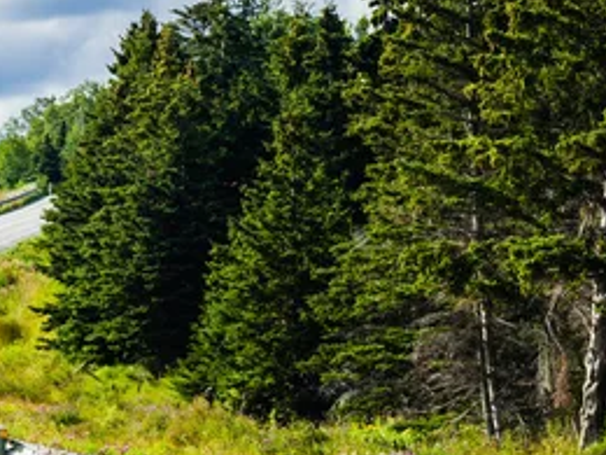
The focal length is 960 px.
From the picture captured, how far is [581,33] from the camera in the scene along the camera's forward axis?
738 inches

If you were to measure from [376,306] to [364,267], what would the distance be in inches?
83.7

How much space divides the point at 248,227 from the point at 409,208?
6112mm

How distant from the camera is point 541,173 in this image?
1899 cm

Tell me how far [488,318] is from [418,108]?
5.26 metres

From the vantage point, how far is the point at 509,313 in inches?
961

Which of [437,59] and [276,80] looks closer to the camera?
[437,59]

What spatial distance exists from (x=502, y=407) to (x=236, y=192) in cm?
1447

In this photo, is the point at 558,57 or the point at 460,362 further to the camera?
the point at 460,362

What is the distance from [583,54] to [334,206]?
10.1m

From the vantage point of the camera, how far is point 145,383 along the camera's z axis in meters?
32.7

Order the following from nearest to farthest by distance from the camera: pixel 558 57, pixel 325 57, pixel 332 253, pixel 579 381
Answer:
1. pixel 558 57
2. pixel 579 381
3. pixel 332 253
4. pixel 325 57

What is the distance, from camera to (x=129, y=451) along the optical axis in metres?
20.4

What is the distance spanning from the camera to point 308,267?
26438 mm

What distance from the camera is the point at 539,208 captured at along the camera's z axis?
66.3 ft

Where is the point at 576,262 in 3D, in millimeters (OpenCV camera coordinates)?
(4824, 613, 17843)

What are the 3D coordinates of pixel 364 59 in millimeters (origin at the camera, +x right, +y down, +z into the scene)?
(2472, -6843, 39615)

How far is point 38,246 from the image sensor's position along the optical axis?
45.7m

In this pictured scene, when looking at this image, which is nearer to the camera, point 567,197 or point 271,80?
point 567,197

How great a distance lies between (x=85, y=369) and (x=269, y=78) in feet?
64.5

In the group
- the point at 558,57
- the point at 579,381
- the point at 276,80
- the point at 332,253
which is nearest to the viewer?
the point at 558,57

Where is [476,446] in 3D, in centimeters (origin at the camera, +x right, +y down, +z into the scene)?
(328, 419, 1908)

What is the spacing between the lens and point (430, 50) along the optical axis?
75.6 feet
